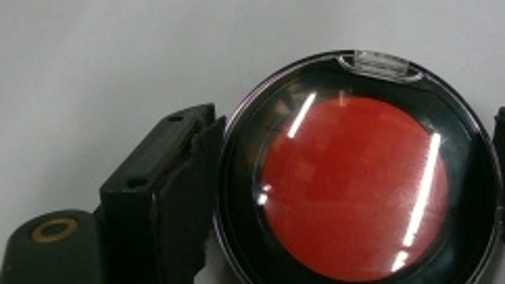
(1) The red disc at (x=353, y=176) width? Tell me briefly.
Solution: About 4.0 cm, judging by the image.
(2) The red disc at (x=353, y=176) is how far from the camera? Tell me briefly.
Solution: Depth: 9.7 cm.
